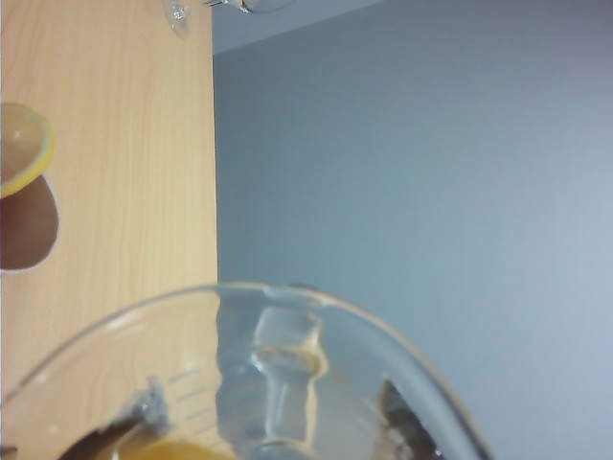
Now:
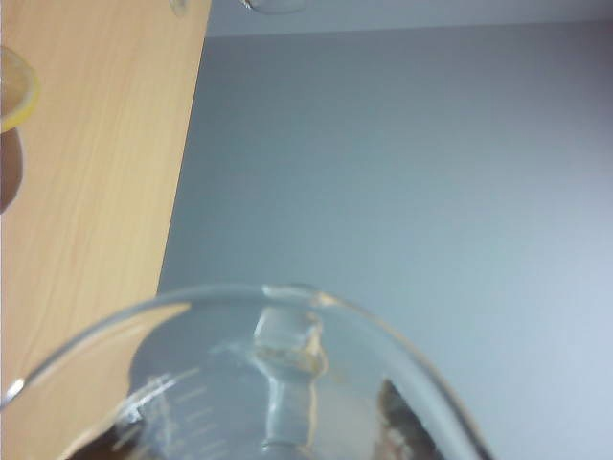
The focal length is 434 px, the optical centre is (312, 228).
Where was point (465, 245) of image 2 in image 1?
[522, 200]
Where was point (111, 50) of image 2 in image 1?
[125, 86]
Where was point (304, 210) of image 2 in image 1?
[347, 199]
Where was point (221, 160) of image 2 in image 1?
[258, 168]
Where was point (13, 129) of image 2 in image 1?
[40, 177]
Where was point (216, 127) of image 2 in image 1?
[247, 138]
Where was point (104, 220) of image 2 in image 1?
[153, 247]
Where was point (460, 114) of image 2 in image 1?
[488, 66]
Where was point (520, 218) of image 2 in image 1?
[576, 159]
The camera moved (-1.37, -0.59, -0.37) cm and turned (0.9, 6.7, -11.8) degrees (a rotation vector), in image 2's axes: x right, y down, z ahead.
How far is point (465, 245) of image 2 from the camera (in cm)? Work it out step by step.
Same point in image 1: (522, 200)
Lens distortion: small
Without the rotation = (522, 200) rotated by (-0.9, -6.7, 11.8) degrees = (463, 244)
Disparity in x = 463 - 465 = -2 px, too small to triangulate
Depth by eye ≈ 160.1 cm
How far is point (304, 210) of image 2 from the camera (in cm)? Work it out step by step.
Same point in image 1: (347, 199)
Lens distortion: small
Without the rotation = (347, 199) rotated by (-0.9, -6.7, 11.8) degrees = (301, 208)
Disparity in x = 301 - 304 = -3 px, too small to triangulate
Depth by eye ≈ 180.1 cm
